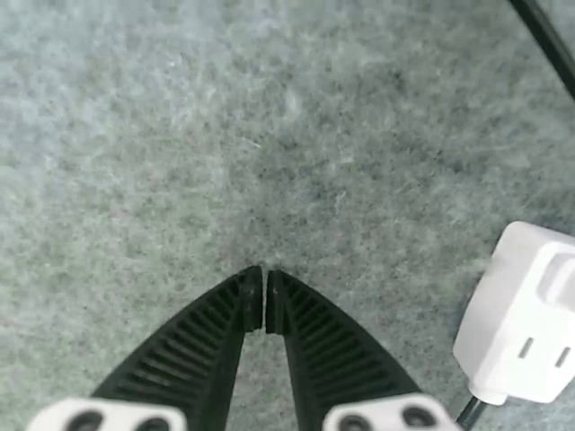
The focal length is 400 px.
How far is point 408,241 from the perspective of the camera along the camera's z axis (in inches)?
4.94

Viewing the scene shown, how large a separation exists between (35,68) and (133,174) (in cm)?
3.6

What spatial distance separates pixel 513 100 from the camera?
0.377ft

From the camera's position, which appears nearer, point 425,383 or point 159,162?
point 159,162

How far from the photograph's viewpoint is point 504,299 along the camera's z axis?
116 mm

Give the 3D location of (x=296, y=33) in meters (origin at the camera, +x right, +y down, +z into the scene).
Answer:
(0.000, -0.048, 0.107)

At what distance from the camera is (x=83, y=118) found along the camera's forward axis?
0.111 m

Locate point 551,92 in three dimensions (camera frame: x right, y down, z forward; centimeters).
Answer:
(7.2, -3.5, 11.5)

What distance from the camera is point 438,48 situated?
110 mm

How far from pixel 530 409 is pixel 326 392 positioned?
107mm

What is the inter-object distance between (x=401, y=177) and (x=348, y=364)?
0.057m

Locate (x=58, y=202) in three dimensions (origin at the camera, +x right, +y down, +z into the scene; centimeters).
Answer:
(-6.8, -0.4, 11.7)

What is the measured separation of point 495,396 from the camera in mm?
128

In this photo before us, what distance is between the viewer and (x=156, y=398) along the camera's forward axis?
7.8 cm

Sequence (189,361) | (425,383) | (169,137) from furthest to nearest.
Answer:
1. (425,383)
2. (169,137)
3. (189,361)

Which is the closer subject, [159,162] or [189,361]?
[189,361]

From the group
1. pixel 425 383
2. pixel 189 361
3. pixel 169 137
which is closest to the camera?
pixel 189 361

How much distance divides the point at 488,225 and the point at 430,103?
4.2cm

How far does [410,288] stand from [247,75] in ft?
0.267

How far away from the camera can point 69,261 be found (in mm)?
122

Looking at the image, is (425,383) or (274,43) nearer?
(274,43)

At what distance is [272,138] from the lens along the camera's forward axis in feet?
0.375
